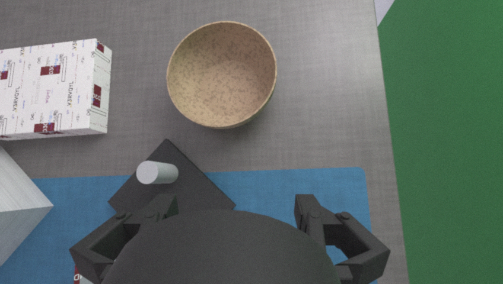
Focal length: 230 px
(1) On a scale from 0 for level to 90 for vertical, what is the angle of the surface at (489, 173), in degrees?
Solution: 90°.
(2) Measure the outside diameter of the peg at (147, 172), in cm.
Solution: 2.4 cm.
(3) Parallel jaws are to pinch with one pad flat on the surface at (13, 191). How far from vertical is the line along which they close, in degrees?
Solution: 90°.
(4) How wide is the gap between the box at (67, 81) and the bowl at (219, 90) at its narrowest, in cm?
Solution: 11.1 cm.
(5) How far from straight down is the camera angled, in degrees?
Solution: 12°.
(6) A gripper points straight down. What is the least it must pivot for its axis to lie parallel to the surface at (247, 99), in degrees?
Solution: 90°.
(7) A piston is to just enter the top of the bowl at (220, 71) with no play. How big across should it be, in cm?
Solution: 12.2 cm.
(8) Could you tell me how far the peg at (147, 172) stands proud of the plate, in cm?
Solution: 4.9 cm.
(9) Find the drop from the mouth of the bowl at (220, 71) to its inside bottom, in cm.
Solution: 4.5 cm.
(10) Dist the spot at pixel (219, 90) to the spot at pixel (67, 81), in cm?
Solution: 19.8 cm.
